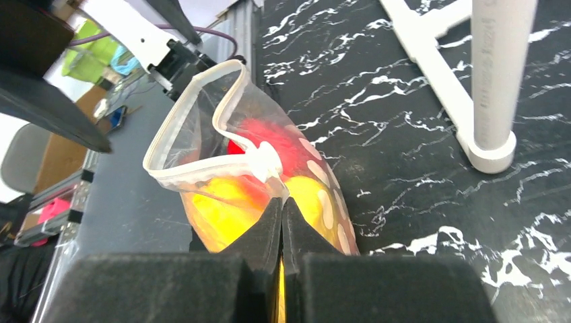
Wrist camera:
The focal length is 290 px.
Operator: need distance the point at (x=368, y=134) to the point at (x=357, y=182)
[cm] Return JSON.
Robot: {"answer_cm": 6.3}
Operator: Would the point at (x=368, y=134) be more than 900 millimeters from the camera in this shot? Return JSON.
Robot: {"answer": false}
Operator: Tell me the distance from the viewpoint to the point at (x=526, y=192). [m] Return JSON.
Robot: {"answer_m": 0.258}
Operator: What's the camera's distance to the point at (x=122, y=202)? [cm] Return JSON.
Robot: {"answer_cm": 61.9}
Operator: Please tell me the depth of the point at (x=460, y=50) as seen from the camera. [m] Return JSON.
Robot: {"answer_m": 0.347}
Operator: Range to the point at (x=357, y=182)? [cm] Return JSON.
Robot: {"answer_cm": 35.0}
